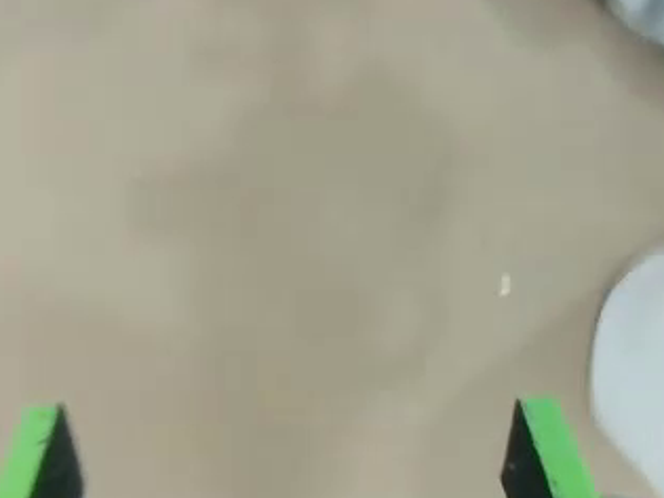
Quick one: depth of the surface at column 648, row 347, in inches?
The surface at column 648, row 347 has a depth from the camera of 14.4 in.

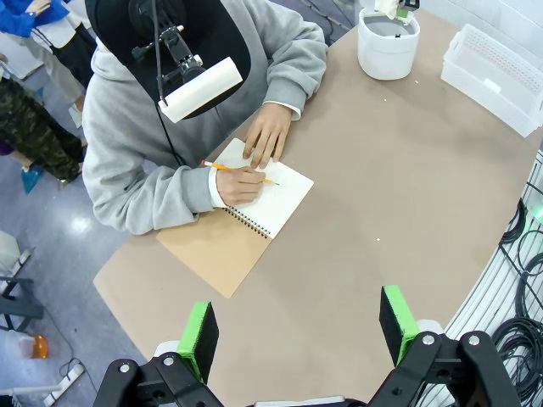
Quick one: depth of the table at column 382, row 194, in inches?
The table at column 382, row 194 has a depth from the camera of 22.5 in.

